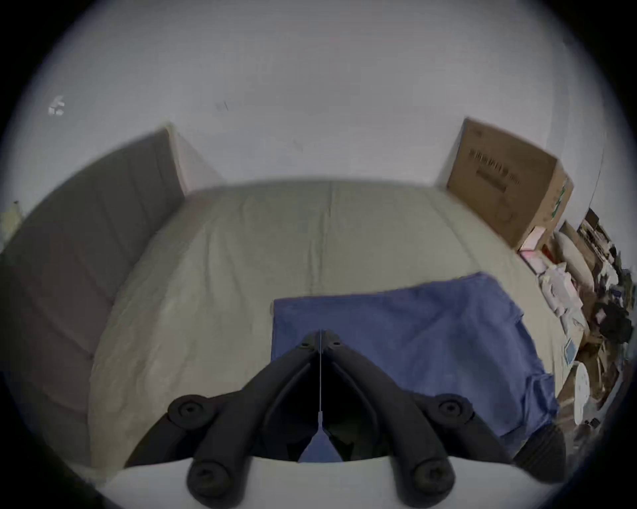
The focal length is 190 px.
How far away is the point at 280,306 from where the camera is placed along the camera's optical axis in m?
0.349

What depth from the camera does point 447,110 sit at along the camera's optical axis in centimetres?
64.1

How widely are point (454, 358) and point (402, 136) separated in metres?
0.938

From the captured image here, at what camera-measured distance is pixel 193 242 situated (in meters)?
0.479

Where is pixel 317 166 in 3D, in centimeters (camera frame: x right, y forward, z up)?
(-0.9, 82.7, 42.0)

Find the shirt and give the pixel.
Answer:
(413,330)

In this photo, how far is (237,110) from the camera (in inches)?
23.10

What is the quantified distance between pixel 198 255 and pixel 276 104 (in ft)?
2.169

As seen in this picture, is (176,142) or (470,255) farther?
(176,142)

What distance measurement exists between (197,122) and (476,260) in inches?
47.17

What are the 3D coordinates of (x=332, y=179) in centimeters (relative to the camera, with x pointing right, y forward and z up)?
(6.5, 85.1, 36.4)

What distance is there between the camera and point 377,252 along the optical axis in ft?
1.561

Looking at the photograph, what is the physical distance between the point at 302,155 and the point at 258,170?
0.702ft

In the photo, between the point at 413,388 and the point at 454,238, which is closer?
the point at 413,388

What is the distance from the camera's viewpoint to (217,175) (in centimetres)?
76.4

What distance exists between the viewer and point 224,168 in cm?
75.2

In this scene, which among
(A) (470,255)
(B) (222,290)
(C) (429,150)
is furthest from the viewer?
(C) (429,150)

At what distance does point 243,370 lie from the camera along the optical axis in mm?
254
